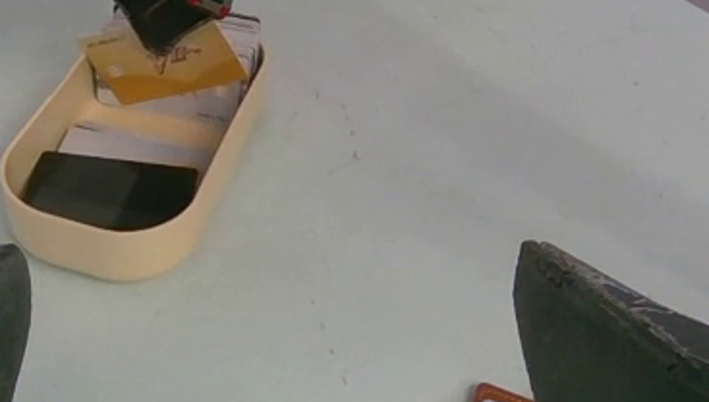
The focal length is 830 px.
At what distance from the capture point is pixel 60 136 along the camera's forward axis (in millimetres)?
448

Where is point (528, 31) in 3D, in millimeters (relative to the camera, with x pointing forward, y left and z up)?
(630, -129, 127)

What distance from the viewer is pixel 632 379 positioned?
104 mm

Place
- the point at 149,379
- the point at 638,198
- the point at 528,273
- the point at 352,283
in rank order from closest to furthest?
the point at 528,273 → the point at 149,379 → the point at 352,283 → the point at 638,198

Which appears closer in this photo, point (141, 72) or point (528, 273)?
point (528, 273)

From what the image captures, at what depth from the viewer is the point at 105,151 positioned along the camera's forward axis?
450 millimetres

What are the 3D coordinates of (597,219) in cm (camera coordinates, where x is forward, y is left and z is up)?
(49.9, -14.0, -1.0)

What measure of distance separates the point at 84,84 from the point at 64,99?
20 mm

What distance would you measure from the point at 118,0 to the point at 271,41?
177mm

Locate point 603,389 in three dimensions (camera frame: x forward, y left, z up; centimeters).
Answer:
(11.4, -3.2, -2.5)

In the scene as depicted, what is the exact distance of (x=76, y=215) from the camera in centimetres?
41.1

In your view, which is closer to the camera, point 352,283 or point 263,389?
point 263,389

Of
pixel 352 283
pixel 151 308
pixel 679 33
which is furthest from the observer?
pixel 679 33

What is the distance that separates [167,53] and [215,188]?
0.265 ft

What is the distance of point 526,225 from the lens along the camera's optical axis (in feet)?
1.592

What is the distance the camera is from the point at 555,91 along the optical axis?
1.909 feet

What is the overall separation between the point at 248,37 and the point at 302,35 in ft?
0.377

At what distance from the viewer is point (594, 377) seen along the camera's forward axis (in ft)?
0.382

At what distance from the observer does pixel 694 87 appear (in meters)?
0.611

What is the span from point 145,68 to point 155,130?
3.9 cm

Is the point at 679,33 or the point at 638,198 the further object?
the point at 679,33

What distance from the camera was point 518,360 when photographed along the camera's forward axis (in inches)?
16.43

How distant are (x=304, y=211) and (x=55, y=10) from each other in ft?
0.808
